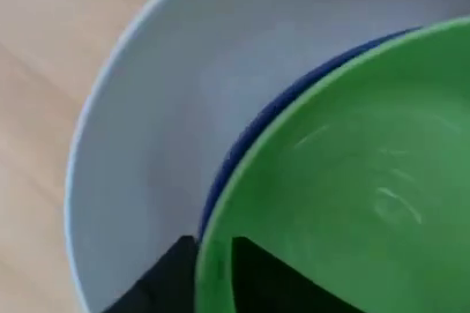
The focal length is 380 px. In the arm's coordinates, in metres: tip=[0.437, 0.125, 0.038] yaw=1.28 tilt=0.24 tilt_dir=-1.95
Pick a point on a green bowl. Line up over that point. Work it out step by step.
Green bowl: at (368, 192)
Spot straight below the gripper: (218, 254)
Offset right in the image ≈ 0.047 m
Offset up in the image ≈ 0.009 m
Image right, in the arm's axes = (cos(yaw), sin(yaw)) = (cos(1.28), sin(1.28)) = (0.287, 0.958)
Image up, in the arm's axes = (-sin(yaw), cos(yaw)) = (-0.958, 0.287)
Move = offset right · image right + offset up · image up = 0.047 · (0.287, 0.958) + 0.009 · (-0.958, 0.287) = (0.005, 0.048) m
New position = tip + move = (0.437, 0.125) + (0.005, 0.048) = (0.442, 0.173) m
Distance to move = √(0.005² + 0.048²) = 0.048 m
Lined up before the move (within 0.02 m)? 0.048 ≥ 0.02, so no
